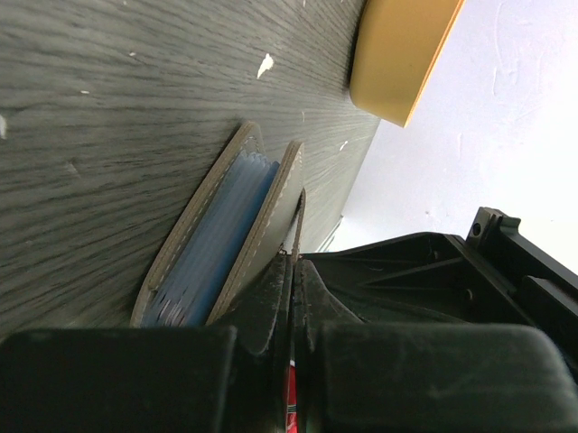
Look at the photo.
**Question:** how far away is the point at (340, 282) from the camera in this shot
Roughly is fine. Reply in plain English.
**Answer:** Maybe 16 cm.

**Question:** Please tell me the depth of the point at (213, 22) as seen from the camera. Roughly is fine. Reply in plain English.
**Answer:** The depth is 9 cm.

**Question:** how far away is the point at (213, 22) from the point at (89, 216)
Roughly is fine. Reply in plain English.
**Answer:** It comes to 5 cm.

